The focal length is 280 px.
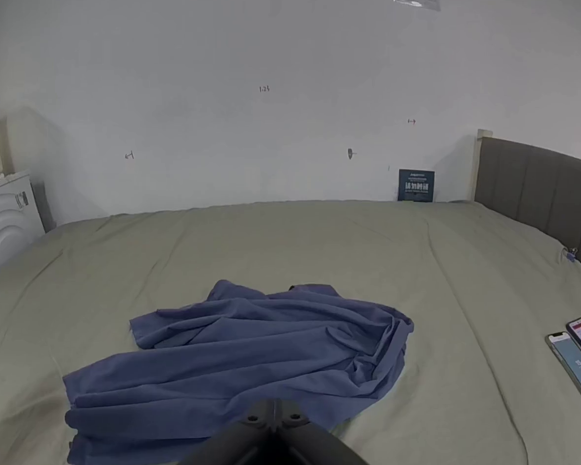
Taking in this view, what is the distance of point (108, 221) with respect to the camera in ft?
3.319

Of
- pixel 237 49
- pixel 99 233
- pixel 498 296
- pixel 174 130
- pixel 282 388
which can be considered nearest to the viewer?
pixel 282 388

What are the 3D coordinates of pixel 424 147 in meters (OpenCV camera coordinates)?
(0.582, -0.389, 1.115)

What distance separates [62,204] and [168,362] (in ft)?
4.709

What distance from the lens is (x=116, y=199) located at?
1.191m

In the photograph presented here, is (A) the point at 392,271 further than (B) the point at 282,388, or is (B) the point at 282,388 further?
(A) the point at 392,271

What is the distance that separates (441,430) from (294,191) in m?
1.056

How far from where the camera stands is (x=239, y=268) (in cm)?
56.9

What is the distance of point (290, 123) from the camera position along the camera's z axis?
3.597 ft

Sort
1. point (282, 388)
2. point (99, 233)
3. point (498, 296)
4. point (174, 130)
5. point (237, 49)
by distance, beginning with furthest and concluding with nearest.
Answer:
1. point (174, 130)
2. point (237, 49)
3. point (99, 233)
4. point (498, 296)
5. point (282, 388)

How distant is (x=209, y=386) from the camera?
283 millimetres

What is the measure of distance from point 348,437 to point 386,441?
0.041 metres

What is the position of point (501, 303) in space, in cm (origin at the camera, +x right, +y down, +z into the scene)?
(39.7, 11.2, 41.4)

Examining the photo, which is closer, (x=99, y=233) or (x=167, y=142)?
(x=99, y=233)

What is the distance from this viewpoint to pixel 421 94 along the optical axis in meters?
1.037

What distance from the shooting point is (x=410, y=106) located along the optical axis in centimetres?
105.7

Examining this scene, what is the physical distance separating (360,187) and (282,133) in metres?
0.398

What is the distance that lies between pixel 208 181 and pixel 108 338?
0.898 metres

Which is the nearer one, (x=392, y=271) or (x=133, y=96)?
(x=392, y=271)

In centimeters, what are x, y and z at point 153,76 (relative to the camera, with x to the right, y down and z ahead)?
(-56.7, -70.1, 100.7)

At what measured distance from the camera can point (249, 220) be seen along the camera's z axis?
0.876 meters

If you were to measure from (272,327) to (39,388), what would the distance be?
37.1 centimetres

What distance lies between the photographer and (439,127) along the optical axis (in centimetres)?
108.0
